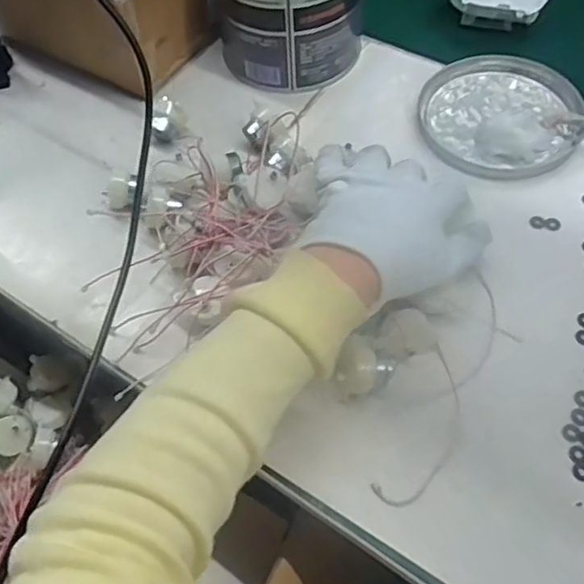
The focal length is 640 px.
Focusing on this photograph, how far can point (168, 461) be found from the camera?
29.3 centimetres

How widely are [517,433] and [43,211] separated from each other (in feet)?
1.25

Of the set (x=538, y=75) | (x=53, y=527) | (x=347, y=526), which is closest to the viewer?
(x=53, y=527)

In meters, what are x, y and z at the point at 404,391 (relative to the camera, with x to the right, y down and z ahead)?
(0.071, 0.063, 0.410)

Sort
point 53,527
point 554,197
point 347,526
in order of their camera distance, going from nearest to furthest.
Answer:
point 53,527, point 347,526, point 554,197

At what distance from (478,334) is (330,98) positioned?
0.25 metres

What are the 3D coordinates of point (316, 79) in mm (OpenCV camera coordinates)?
(21, -185, 548)

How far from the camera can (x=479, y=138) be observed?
51.5cm

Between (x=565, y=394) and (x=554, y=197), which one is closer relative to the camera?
(x=565, y=394)

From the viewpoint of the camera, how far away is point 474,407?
1.324 feet

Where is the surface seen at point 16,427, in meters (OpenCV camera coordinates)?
(-0.230, 0.112, 0.526)

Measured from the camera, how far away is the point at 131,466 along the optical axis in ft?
0.95

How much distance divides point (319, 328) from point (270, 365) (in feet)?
0.11

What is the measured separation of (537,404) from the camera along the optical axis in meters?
0.41

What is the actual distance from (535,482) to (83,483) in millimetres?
257

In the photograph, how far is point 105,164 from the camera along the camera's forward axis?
1.686 feet

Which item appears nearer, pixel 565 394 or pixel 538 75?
pixel 565 394

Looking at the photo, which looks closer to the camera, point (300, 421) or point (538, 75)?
point (300, 421)

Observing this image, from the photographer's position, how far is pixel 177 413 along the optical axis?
11.83 inches

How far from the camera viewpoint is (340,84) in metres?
0.55

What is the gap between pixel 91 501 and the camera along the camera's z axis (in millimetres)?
282

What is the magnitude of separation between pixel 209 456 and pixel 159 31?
37.5 cm

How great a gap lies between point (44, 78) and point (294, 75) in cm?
23.7
